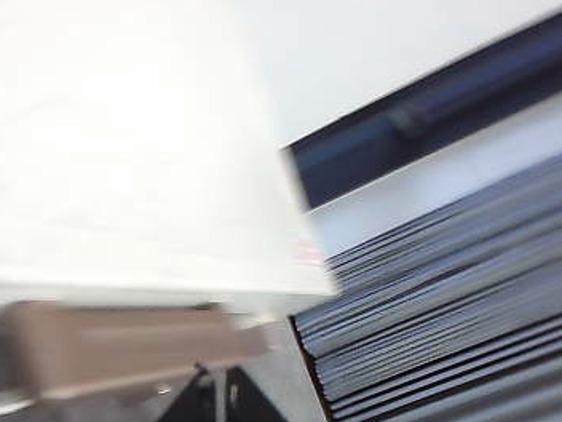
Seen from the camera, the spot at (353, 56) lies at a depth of 1.351 m.
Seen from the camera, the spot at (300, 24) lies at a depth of 1.180 m.
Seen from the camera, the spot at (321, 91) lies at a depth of 1.450 m.
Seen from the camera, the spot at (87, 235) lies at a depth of 0.191 m.
